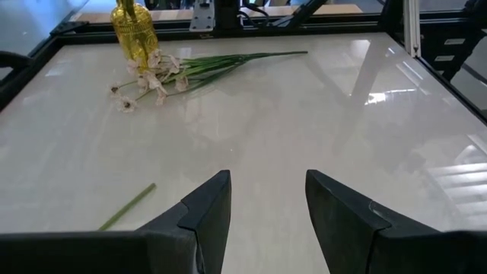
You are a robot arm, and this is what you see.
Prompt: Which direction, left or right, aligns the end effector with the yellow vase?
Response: left

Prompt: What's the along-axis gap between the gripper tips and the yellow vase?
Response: 0.323 m

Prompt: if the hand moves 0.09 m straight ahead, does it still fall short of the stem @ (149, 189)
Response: yes

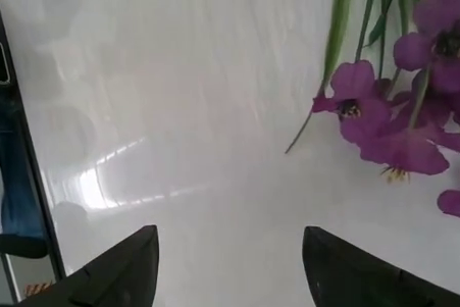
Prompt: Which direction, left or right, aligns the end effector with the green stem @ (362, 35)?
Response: right

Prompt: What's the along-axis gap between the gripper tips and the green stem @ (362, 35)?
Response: 0.100 m

